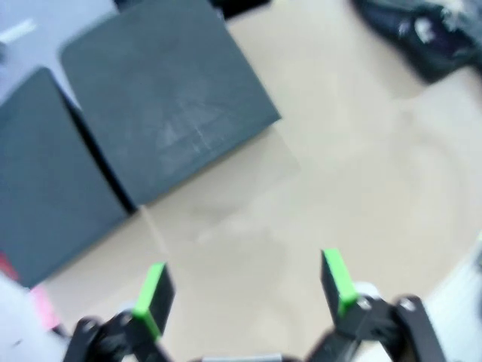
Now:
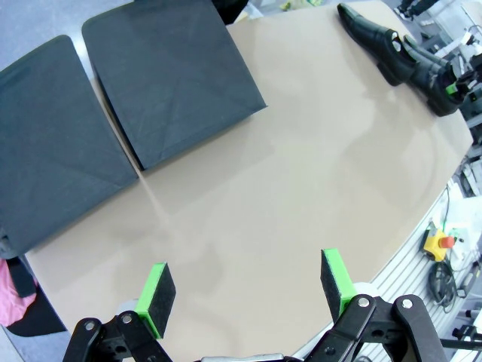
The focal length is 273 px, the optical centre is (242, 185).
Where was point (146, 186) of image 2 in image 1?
[148, 219]
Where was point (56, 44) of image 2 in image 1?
[33, 80]
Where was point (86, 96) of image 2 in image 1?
[68, 132]
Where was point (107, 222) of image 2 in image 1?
[112, 257]
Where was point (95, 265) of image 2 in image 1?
[102, 298]
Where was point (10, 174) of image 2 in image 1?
[9, 216]
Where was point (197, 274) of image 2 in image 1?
[207, 314]
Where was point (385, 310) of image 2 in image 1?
on the gripper
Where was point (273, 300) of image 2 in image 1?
[292, 342]
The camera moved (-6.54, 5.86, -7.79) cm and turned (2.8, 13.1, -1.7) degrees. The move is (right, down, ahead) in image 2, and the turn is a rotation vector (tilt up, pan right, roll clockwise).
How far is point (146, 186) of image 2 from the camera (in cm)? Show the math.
Same point in image 1: (148, 219)
Lens distortion: small
With the camera's turn undone = (148, 219) rotated by (-2.8, -13.1, 1.7) degrees = (68, 233)
Parallax in x = 68 - 146 = -78 px
Pixels from centre = 68 - 242 = -174 px
Depth = (focal length * move right - pixels from centre * move ahead) / parallax = (273 * (-6.54) - (-174) * (-7.79)) / (-78) = (-1785.42 - 1355.46) / (-78) = -3140.88 / (-78) = 40.3 cm
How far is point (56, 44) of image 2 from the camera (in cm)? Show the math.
Same point in image 1: (33, 80)
Lens distortion: too large to triangulate
Estimated depth: about 28.8 cm
